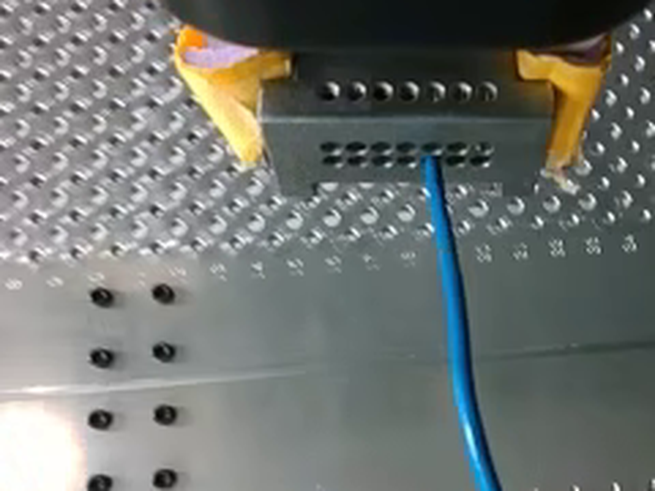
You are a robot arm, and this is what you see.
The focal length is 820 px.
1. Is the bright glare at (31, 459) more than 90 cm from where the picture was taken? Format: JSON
{"result": false}
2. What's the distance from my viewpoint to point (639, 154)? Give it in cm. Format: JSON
{"result_cm": 44}
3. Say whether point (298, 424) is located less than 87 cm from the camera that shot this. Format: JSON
{"result": true}
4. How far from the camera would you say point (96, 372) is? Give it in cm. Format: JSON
{"result_cm": 42}
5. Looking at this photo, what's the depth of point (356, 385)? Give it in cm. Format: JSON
{"result_cm": 42}
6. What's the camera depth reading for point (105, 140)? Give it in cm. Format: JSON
{"result_cm": 46}
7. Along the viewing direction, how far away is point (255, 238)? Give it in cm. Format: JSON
{"result_cm": 44}
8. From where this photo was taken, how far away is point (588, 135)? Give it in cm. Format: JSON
{"result_cm": 45}
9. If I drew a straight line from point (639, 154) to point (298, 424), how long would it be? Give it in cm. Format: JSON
{"result_cm": 24}
